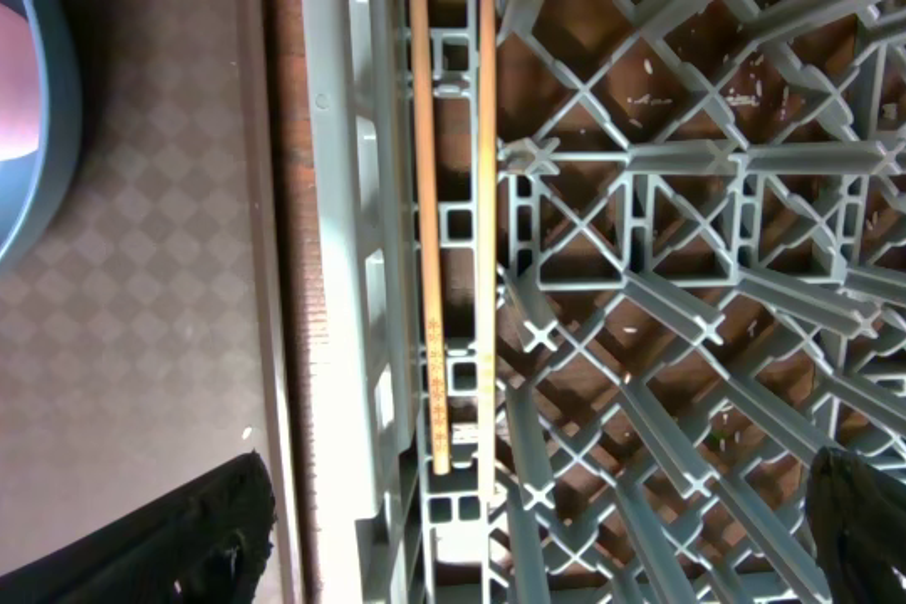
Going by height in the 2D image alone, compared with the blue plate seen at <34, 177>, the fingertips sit lower.
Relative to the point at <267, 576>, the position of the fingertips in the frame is higher.
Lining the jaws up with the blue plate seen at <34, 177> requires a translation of 6.3 in left and 1.4 in up.
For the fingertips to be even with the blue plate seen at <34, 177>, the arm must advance 4.0 in.
